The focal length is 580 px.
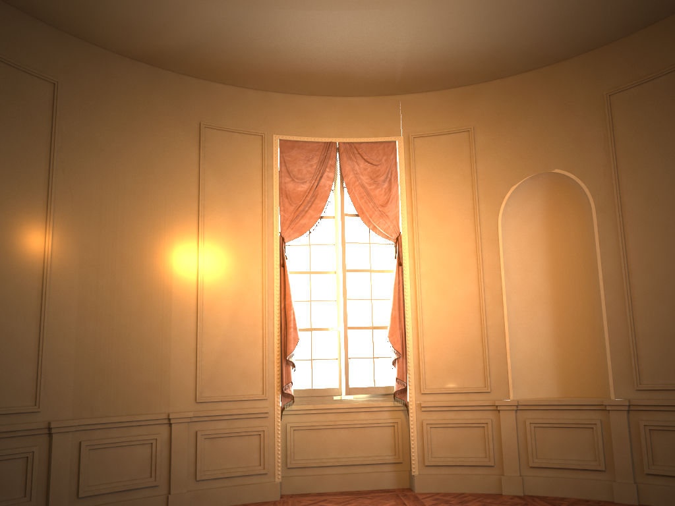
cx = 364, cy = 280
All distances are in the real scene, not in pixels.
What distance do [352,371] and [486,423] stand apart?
145cm

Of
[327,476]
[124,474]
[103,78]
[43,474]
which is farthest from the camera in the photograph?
[327,476]

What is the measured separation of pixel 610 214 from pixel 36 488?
542cm

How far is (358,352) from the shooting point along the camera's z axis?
244 inches

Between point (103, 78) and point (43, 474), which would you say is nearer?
point (43, 474)

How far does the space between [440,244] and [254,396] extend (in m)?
2.47

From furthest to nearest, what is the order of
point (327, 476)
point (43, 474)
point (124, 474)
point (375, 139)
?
1. point (375, 139)
2. point (327, 476)
3. point (124, 474)
4. point (43, 474)

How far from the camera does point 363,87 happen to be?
6.37 m

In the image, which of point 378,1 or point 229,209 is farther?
point 229,209

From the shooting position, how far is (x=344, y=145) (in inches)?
255

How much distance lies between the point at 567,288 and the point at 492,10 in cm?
282

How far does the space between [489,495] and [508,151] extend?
3.46 meters

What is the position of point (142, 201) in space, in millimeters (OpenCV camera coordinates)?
(-2099, -737, 5517)

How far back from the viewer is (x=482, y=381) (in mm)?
5885

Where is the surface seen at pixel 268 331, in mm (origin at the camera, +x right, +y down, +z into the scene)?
(-975, 526, 5945)

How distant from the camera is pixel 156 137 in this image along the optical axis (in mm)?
5703

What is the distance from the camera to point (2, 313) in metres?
4.48

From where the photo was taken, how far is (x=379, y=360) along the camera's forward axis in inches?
246

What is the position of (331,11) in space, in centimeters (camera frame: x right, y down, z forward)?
(-28, -231, 502)

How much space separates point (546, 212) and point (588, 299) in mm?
1039

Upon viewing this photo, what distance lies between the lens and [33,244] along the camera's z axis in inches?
187

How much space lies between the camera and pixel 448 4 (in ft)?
16.3

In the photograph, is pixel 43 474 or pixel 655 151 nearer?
pixel 43 474
